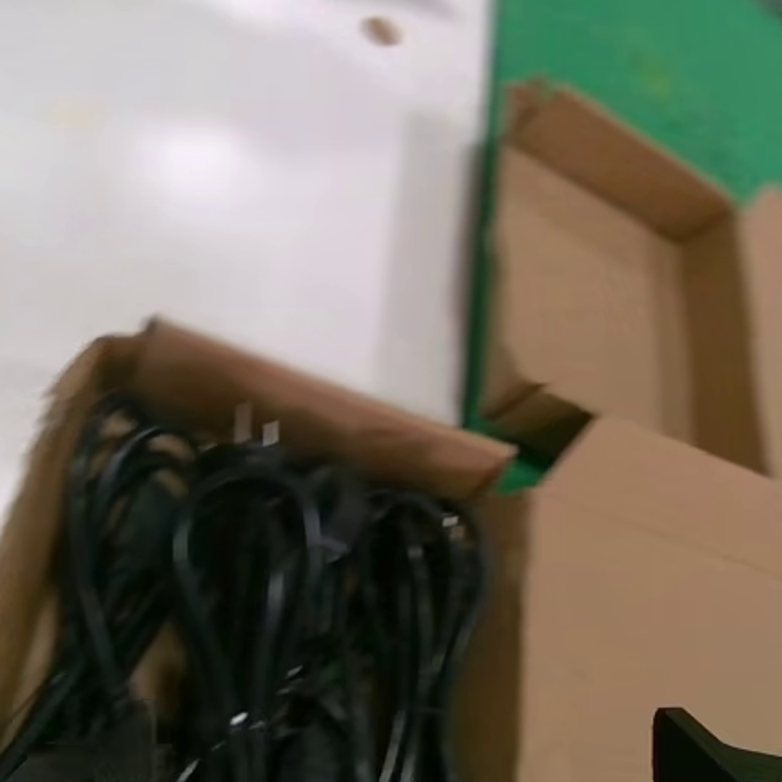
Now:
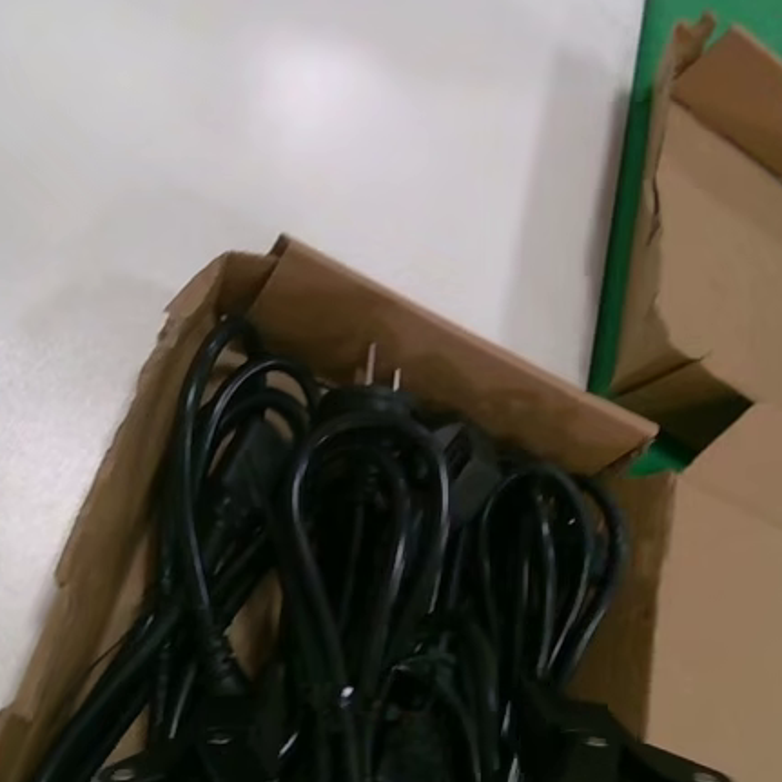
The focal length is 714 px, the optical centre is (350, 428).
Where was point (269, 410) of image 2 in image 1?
[156, 472]
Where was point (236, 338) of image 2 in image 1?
[119, 409]
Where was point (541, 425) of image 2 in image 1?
[410, 458]
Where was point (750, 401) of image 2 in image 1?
[592, 416]
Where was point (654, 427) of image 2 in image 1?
[511, 448]
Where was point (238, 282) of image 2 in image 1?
[118, 359]
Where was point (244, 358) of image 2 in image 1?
[127, 427]
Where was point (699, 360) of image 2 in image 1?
[547, 384]
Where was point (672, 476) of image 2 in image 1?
[527, 492]
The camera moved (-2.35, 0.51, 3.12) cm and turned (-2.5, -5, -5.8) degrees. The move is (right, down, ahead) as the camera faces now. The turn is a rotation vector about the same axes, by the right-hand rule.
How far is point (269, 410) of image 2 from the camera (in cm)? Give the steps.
Same point in image 1: (156, 472)
Lens distortion: small
With the camera's turn undone = (156, 472) rotated by (2.5, 5, 5.8) degrees = (220, 424)
Shift in x = 220 − 269 = -49 px
Pixels from centre = 220 − 350 = -130 px
Depth = (focal length × move right − pixels from centre × move ahead) ÷ shift = (714 × (-2.35) − (-130) × 3.12) ÷ (-49) = (-1677.9 − (-405.6)) ÷ (-49) = -1272.3 ÷ (-49) = 26.0 cm
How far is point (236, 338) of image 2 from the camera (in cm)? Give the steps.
Same point in image 1: (119, 409)
Lens distortion: small
With the camera's turn undone = (119, 409) rotated by (2.5, 5, 5.8) degrees = (190, 359)
Shift in x = 190 − 236 = -46 px
Pixels from centre = 190 − 350 = -160 px
Depth = (focal length × move right − pixels from centre × move ahead) ÷ shift = (714 × (-2.35) − (-160) × 3.12) ÷ (-46) = (-1677.9 − (-499.2)) ÷ (-46) = -1178.7 ÷ (-46) = 25.6 cm
